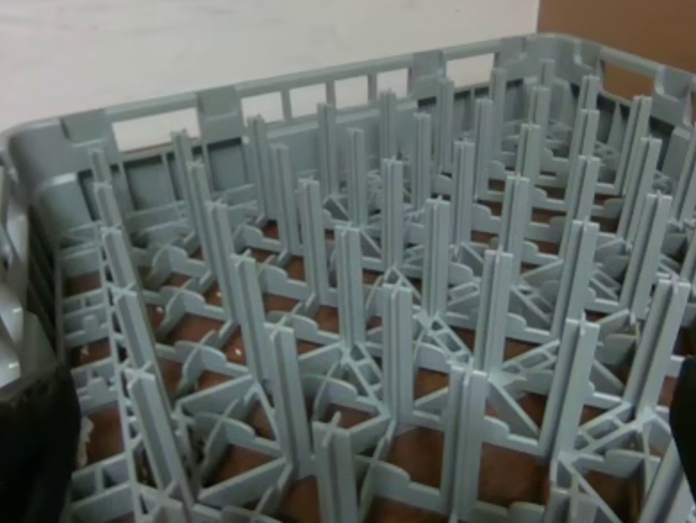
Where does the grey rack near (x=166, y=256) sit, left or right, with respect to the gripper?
Left.
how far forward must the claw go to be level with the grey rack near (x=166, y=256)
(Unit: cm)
26.5 cm.
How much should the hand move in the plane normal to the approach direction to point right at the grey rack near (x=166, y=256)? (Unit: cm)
14.4 cm left; 12.5 cm down.
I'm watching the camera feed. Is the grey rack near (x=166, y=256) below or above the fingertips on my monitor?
Above.
